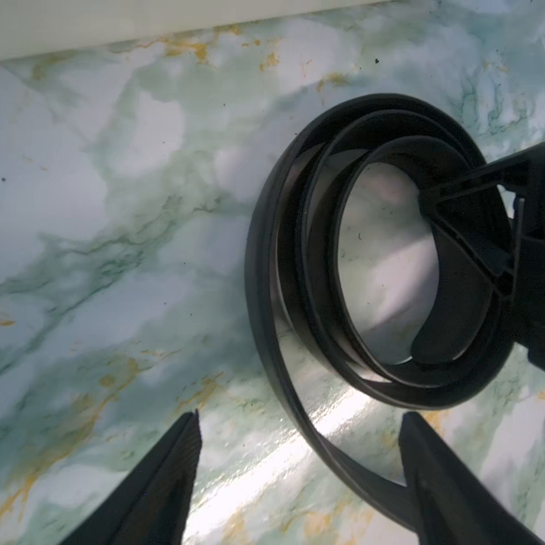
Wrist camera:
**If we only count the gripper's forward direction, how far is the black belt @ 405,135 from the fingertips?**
About 4.3 in.

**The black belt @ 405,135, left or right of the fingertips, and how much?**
2.4 in to the right.

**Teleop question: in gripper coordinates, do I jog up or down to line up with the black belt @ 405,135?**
Up.

